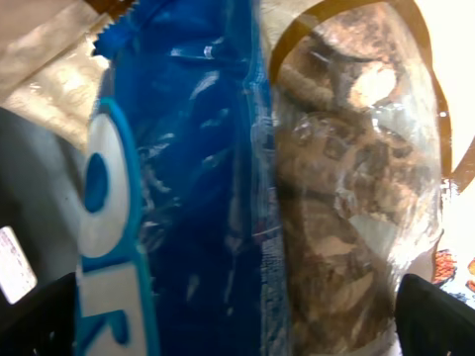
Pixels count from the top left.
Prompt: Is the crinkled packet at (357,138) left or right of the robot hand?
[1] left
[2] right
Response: 2

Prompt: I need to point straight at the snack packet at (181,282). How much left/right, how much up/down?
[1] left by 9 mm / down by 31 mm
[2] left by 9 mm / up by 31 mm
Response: 2

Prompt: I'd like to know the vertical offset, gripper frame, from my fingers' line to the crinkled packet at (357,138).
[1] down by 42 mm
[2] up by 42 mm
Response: 2

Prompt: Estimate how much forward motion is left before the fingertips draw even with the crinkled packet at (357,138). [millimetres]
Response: 16 mm.

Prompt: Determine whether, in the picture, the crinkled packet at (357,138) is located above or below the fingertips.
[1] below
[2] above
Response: 2

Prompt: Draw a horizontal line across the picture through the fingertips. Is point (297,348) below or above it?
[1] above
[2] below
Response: 2

